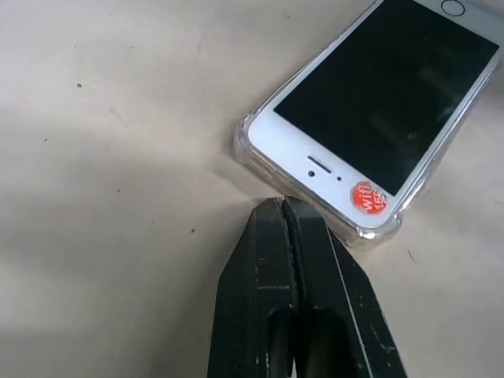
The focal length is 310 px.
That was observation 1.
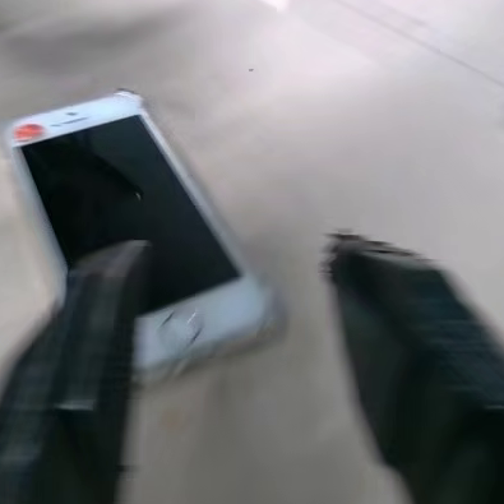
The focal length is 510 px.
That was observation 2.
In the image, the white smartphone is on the left.
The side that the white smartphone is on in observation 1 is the right.
